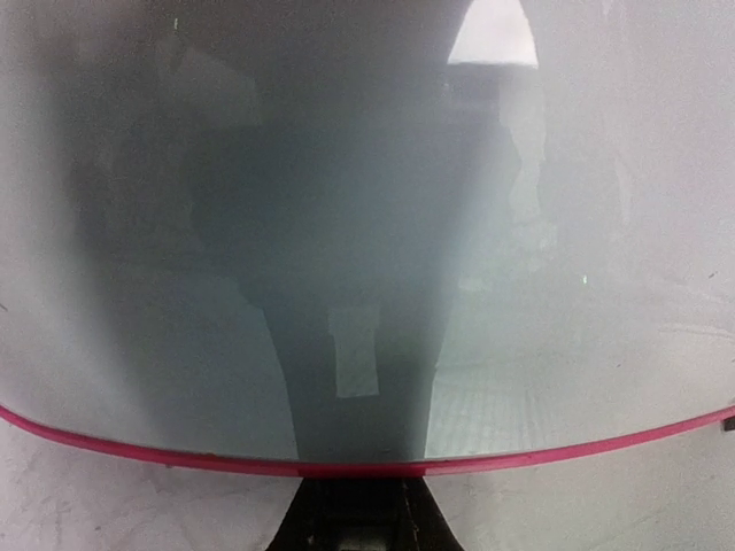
Using depth, how far is point (520, 239) from point (389, 287) in inches? ~1.5 inches
Tell me how far into the scene point (389, 287) sits, measured from the camera. Measure in inches. ~3.9 inches
If I'm looking through this camera, how far away is point (520, 239) in inches? ~4.0 inches
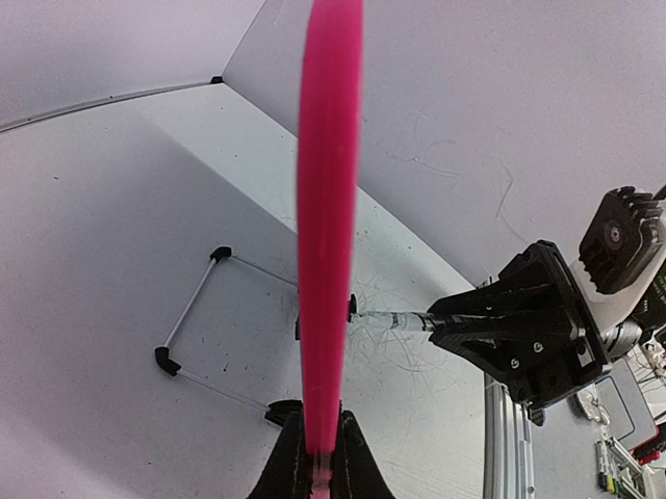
Using depth, how far is point (61, 135) from point (420, 147) in inches? ~23.2 inches
Tell me how far into the scene point (185, 304) sits, measured from the camera. Measure in inches. ~11.9 inches
If I'm looking through this camera, how far away is point (110, 208) in inches? ~12.6 inches
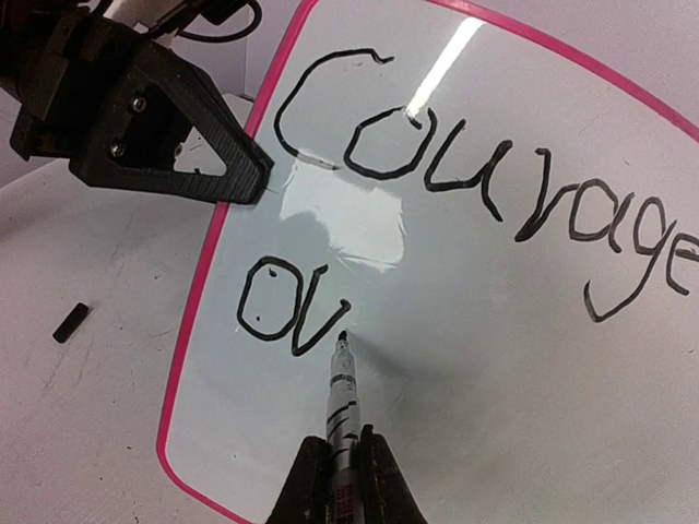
Using depth, how far is point (505, 47) from point (424, 389) in inches? ~5.6 inches
Tell me how far into the scene point (424, 389) sits, measured from the camera. Measure in inches. ~5.8 inches
If I'm looking through this camera, how far away is point (398, 475) in inches? ~2.7 inches
